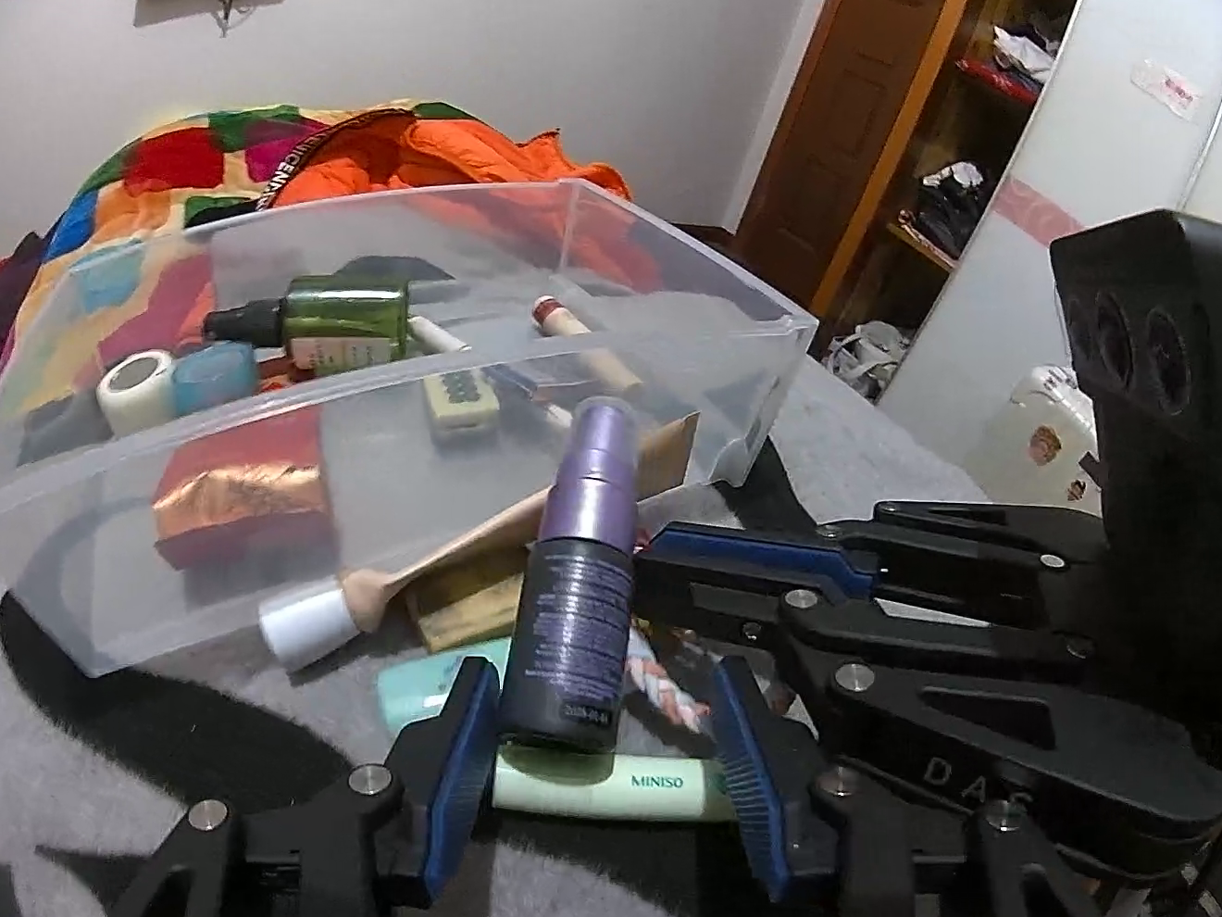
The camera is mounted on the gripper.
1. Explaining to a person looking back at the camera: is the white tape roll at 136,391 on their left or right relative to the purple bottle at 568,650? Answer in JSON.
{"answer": "right"}
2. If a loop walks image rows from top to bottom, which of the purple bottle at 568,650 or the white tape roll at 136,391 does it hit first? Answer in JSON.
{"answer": "the white tape roll"}
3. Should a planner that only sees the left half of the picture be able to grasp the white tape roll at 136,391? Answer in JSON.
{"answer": "yes"}
